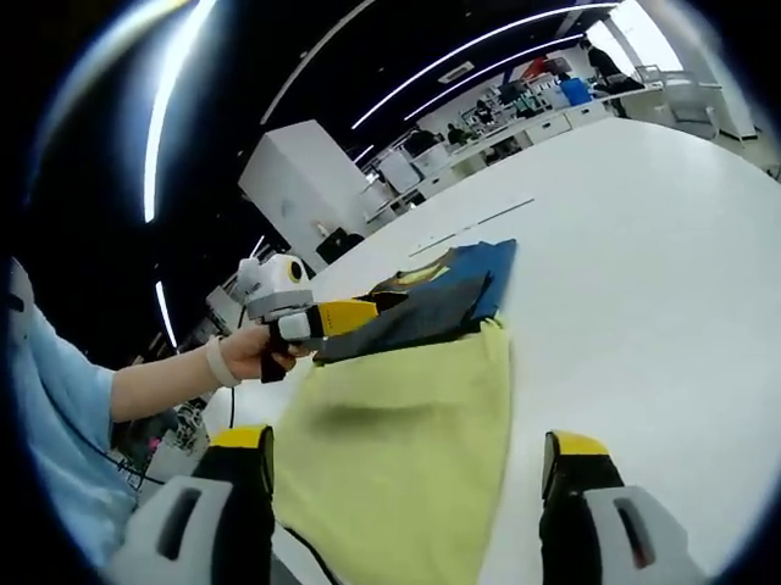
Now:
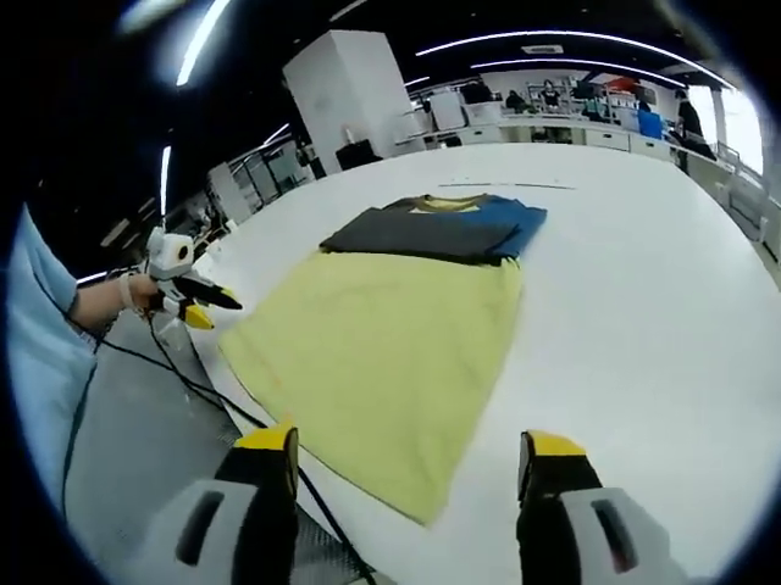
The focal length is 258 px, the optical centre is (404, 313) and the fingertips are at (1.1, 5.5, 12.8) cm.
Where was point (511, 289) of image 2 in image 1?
[498, 352]
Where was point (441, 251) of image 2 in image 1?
[420, 336]
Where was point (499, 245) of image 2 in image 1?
[475, 305]
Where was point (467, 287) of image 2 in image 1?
[453, 367]
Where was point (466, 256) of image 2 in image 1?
[445, 332]
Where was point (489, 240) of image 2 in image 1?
[465, 303]
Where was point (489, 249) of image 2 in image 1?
[466, 315]
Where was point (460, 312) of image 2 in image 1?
[450, 402]
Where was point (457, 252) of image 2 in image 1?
[435, 331]
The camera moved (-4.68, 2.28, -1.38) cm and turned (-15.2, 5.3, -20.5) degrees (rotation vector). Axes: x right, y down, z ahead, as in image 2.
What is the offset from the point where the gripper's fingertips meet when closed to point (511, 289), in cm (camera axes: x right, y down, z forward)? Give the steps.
In image 1: (498, 352)
Lens distortion: too large to triangulate
Depth ≈ 21.5 cm
Right of the camera ≈ 9.5 cm
Down from the camera ≈ -2.1 cm
Offset = (right, down, depth) − fingertips = (9.5, -2.1, 21.5) − (1.1, 5.5, 12.8) = (8.4, -7.6, 8.7) cm
Would the fingertips close on that exact spot? no
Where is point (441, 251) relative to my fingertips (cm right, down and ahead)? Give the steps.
In image 1: (420, 336)
Lens distortion: small
With the camera's turn undone = (420, 336) rotated by (15.2, -5.3, 20.5) degrees = (400, 268)
Shift in x = 400 − 441 = -41 px
Pixels from centre = 400 − 404 = -4 px
Depth = (focal length × move right − pixels from centre × move ahead) / shift = (258 × (-4.68) − (-4) × (-1.38)) / (-41) = (-1207.44 − 5.52) / (-41) = -1212.96 / (-41) = 29.6 cm
Right of the camera = (x − centre x) × depth / focal length = (441 − 404) × 29.6 / 258 = 4.2 cm
Down from the camera = (y − centre y) × depth / focal length = (251 − 313) × 29.6 / 258 = -7.1 cm
Offset = (right, down, depth) − fingertips = (4.2, -7.1, 29.6) − (1.1, 5.5, 12.8) = (3.1, -12.6, 16.8) cm
Would the fingertips close on that exact spot? no
